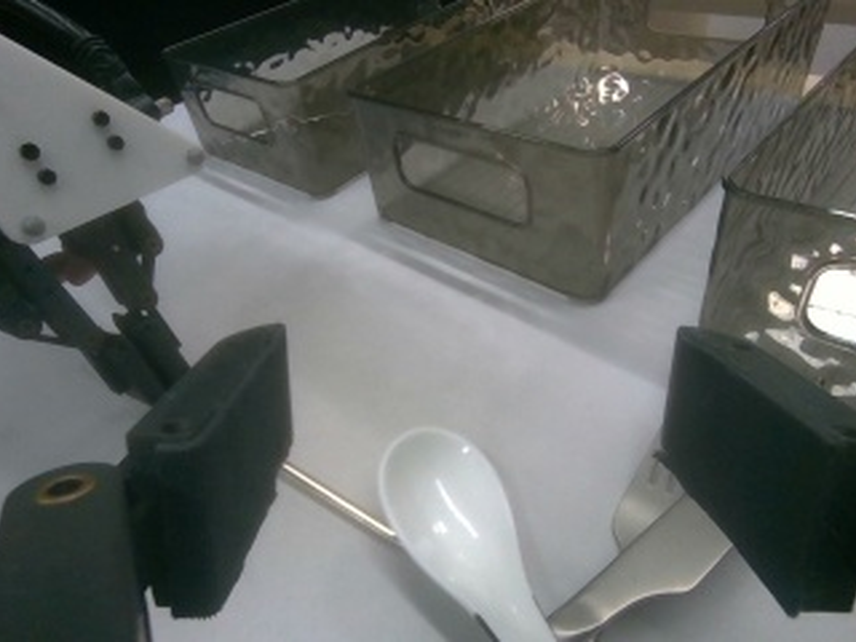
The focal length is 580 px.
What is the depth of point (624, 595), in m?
0.161
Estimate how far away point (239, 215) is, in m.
0.379
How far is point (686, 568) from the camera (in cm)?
16.1
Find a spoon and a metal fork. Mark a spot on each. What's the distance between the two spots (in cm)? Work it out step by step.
Spoon: pixel (448, 509), depth ≈ 19.7 cm
Metal fork: pixel (664, 563), depth ≈ 16.4 cm
Offset in the image plane ≈ 6.0 cm
Depth offset = 19.7 - 16.4 = 3.3 cm
Total distance = √(offset in the image plane² + depth offset²) = √(6.0² + 3.3²) = 6.8 cm
